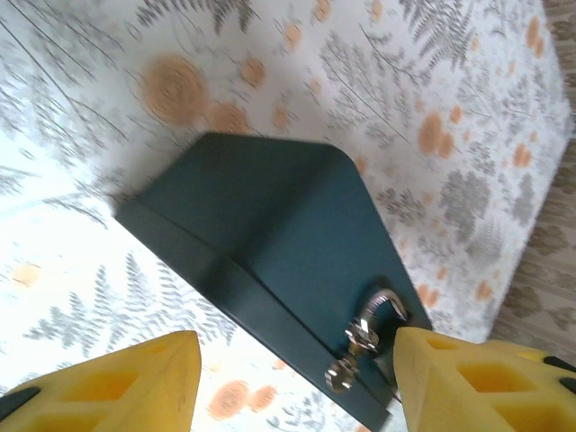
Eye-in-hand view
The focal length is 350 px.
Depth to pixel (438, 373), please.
Around 66 millimeters.
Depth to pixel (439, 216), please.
Around 453 millimeters.
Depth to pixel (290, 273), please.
Around 131 millimeters.
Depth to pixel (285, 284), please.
Around 130 millimeters.
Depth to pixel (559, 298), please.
Around 695 millimeters.
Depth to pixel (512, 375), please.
Around 67 millimeters.
